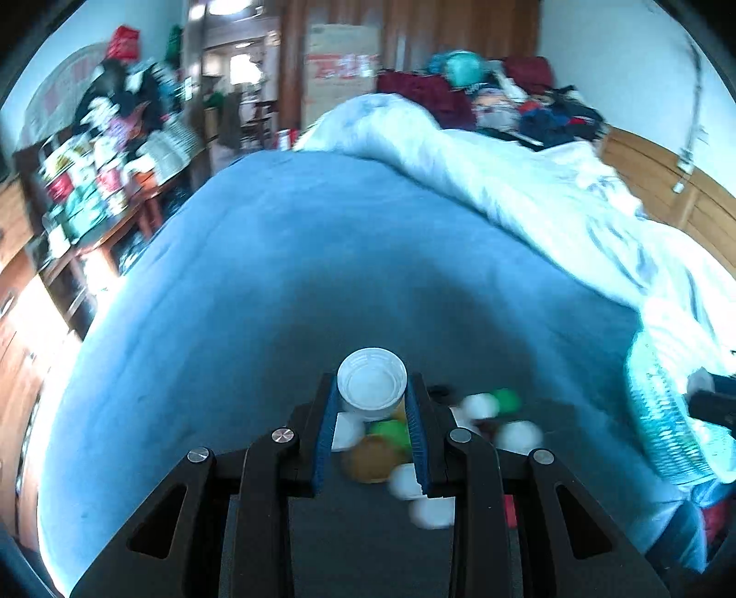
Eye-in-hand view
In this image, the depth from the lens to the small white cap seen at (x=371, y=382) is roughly 11.6 cm.
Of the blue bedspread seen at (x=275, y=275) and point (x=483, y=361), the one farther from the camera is the blue bedspread seen at (x=275, y=275).
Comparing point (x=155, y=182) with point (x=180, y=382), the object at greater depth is point (x=155, y=182).
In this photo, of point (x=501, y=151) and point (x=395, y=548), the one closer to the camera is point (x=395, y=548).
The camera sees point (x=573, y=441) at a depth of 21.7 cm.
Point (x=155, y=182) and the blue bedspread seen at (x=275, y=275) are 122.3 cm apart.
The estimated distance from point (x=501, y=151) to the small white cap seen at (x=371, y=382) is 125.0 cm.
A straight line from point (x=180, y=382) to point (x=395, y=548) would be 24.7 cm long.
